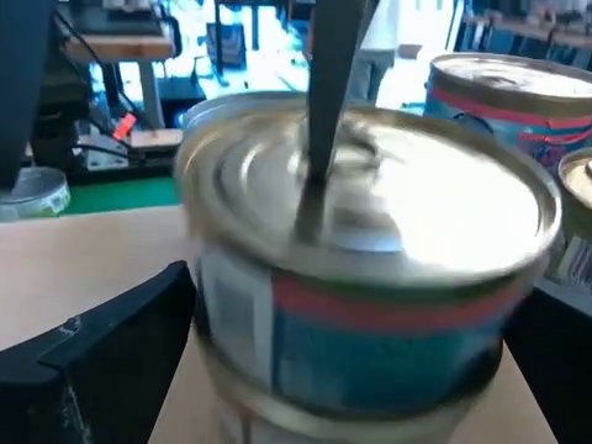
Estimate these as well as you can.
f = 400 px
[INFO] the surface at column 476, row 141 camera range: 0.108 m
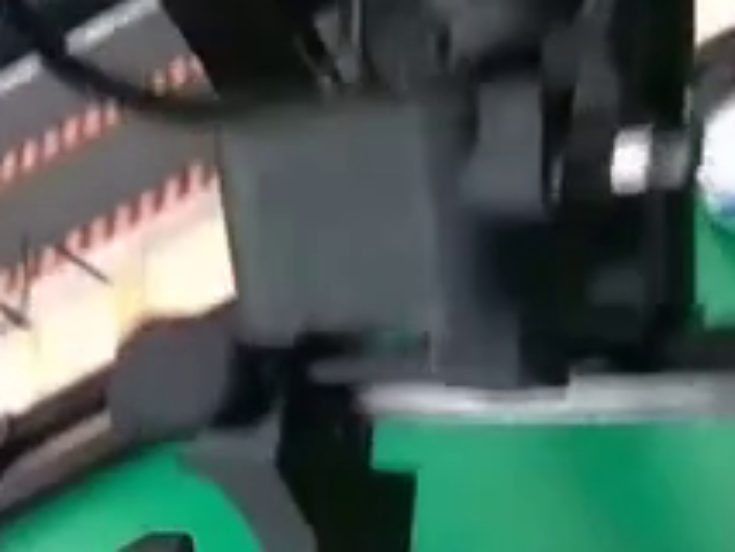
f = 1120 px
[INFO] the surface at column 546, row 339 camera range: 0.160 m
